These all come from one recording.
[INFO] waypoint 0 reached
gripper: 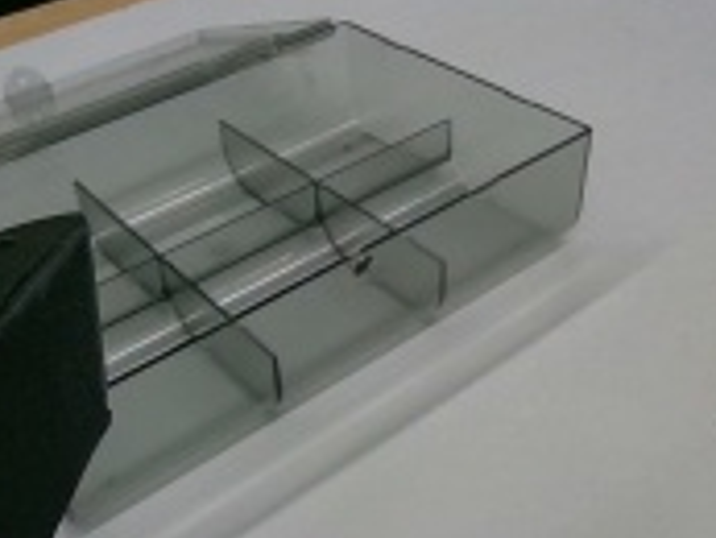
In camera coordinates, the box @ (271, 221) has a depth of 12 in.
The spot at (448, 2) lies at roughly 19 in from the camera.
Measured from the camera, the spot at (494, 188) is 10 in away.
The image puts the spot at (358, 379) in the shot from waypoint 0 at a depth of 10 in.
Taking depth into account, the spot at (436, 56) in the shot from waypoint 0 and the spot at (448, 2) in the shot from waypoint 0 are 3 in apart.
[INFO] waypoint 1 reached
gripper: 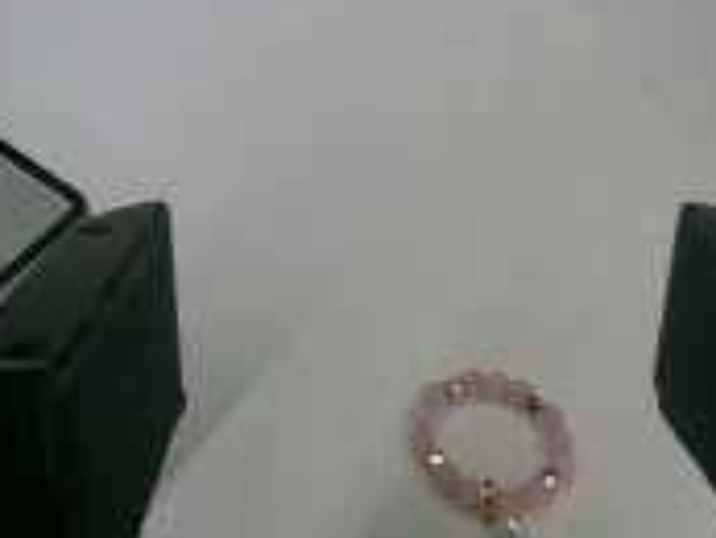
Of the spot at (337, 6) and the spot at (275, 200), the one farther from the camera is the spot at (337, 6).
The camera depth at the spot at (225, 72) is 8 in.
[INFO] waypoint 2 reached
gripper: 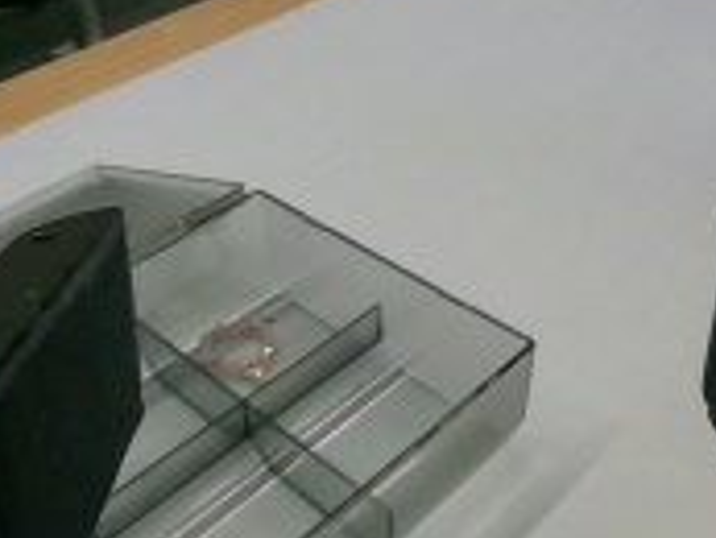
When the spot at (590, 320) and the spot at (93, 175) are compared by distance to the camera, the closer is the spot at (590, 320).
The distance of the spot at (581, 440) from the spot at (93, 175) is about 10 in.
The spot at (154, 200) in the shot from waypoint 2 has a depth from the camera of 16 in.
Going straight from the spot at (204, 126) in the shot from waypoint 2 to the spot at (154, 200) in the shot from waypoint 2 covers 3 in.
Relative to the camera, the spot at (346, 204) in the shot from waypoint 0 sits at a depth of 12 in.
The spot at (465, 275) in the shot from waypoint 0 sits 11 in from the camera.
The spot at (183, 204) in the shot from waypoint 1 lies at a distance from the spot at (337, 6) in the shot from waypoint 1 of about 3 in.
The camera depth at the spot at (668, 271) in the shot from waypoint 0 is 11 in.
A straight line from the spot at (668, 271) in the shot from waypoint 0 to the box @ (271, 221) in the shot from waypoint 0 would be 5 in long.
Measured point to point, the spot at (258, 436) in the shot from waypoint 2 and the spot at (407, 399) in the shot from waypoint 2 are 2 in apart.
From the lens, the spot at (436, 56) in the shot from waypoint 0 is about 17 in away.
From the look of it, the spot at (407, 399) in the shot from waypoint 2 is 12 in from the camera.
